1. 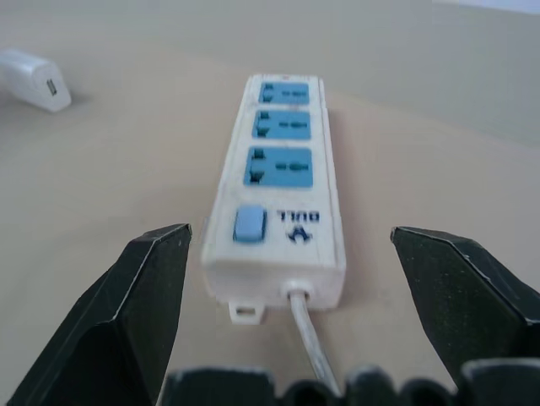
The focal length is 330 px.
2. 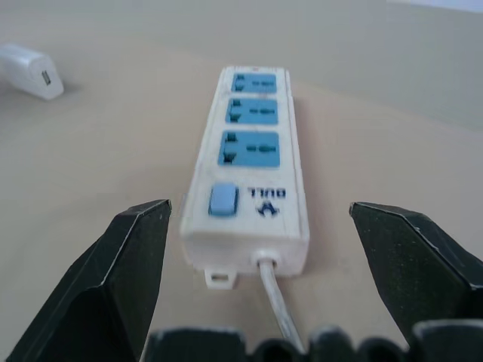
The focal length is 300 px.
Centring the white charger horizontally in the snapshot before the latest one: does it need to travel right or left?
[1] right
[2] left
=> [1] right
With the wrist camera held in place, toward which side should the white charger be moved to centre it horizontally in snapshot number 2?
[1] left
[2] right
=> [2] right
